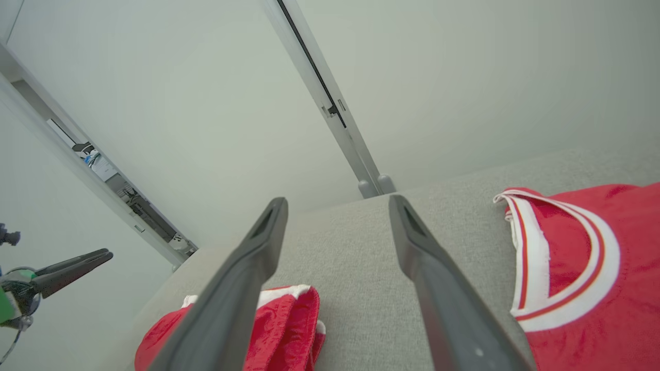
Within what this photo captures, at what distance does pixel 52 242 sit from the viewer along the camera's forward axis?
79.6 centimetres

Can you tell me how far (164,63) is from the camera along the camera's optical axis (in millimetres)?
772

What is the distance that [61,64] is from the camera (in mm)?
887

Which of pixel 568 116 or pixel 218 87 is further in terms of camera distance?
pixel 218 87

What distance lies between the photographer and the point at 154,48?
0.752m

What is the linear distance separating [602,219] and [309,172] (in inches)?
28.77

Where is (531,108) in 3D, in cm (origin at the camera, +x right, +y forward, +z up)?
(46.9, 57.9, 17.7)

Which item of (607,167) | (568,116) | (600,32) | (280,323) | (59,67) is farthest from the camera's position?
(59,67)

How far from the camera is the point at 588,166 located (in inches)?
11.72

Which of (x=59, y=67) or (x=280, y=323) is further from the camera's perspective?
(x=59, y=67)

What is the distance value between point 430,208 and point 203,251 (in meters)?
0.590

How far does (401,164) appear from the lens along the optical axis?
2.474 feet

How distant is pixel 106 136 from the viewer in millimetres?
1038

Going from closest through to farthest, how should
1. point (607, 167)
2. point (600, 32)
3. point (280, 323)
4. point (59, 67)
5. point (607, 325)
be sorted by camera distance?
1. point (607, 325)
2. point (280, 323)
3. point (607, 167)
4. point (600, 32)
5. point (59, 67)

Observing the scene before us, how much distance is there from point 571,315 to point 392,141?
23.44 inches

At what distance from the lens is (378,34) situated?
1.924 ft

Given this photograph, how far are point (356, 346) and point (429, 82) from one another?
587 mm

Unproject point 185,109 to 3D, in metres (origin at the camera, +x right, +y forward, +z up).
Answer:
(-0.490, 0.854, 0.256)

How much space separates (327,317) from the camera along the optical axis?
0.289m

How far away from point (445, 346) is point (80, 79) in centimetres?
135.3

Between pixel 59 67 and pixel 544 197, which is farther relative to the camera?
pixel 59 67

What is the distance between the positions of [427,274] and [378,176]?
73.8 centimetres

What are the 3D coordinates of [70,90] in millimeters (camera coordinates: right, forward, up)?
(-1017, 950, 372)
